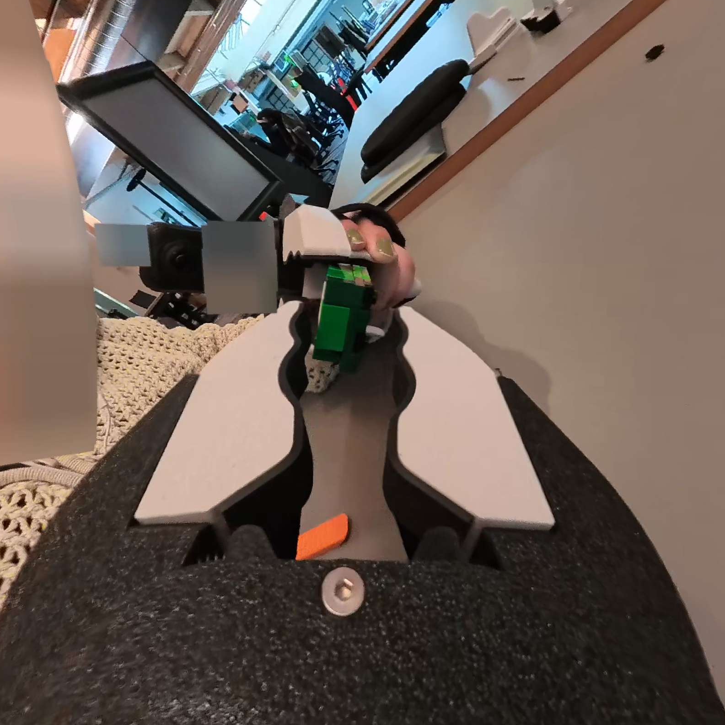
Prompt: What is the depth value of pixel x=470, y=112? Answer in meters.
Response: 0.431 meters, roughly.

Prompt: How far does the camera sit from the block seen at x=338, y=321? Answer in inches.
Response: I'd say 5.0 inches.

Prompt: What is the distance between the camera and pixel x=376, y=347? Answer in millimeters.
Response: Close to 323 millimeters.

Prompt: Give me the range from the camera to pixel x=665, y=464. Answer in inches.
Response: It's about 5.5 inches away.

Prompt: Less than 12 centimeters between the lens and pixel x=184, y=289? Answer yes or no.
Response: no

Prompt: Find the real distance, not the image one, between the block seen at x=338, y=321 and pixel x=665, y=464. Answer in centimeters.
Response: Roughly 12.9 centimeters.

